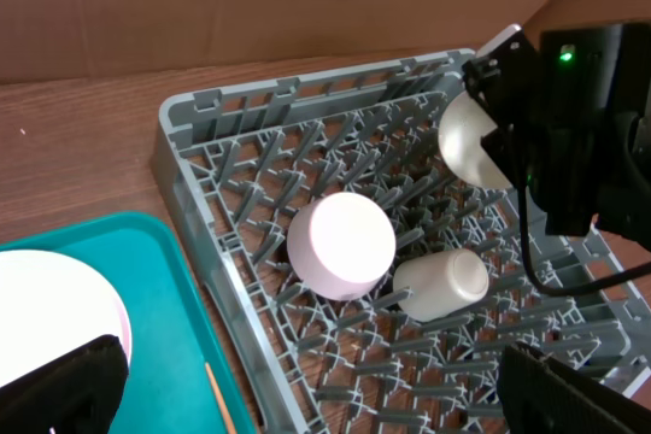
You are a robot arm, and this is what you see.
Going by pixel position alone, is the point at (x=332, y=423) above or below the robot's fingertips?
Below
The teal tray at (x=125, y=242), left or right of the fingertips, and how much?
Left: 0.20m
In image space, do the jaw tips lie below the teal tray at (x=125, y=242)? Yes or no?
Yes
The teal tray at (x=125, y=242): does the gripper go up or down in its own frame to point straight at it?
Down
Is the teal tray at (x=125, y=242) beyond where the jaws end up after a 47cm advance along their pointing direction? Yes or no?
No
